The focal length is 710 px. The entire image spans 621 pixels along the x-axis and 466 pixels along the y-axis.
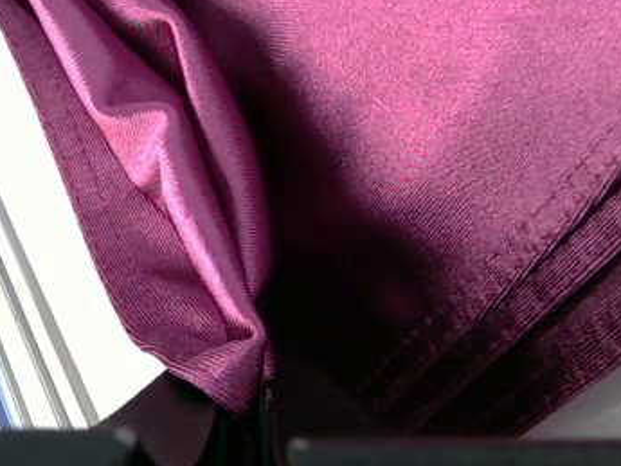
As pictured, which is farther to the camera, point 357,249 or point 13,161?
point 13,161

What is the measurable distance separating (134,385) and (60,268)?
0.061 meters

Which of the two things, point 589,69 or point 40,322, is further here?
point 40,322

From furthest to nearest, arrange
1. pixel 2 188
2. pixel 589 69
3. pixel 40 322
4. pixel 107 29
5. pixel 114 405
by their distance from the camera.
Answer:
pixel 2 188 → pixel 40 322 → pixel 114 405 → pixel 107 29 → pixel 589 69

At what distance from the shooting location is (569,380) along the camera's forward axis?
106mm

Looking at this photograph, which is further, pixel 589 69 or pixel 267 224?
pixel 267 224

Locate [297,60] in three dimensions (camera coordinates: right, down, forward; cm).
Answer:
(-0.3, -3.5, 14.4)

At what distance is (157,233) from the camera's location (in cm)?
13.4

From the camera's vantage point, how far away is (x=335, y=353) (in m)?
0.139

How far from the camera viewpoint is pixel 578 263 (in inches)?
4.09

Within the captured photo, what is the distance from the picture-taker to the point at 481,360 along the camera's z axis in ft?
0.378

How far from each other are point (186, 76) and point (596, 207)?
3.33 inches

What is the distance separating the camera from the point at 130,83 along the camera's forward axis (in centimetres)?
14.6

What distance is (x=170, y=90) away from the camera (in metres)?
0.147

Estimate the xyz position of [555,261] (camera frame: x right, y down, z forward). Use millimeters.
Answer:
(36, 4, 106)

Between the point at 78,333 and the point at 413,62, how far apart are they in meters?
0.160

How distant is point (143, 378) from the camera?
0.202 meters

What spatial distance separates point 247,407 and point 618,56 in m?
0.070

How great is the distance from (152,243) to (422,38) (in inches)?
2.42

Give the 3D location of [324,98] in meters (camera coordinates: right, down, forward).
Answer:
(0.003, -0.027, 0.139)

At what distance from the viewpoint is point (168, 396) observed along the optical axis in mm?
91

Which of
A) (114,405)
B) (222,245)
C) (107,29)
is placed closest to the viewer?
(222,245)
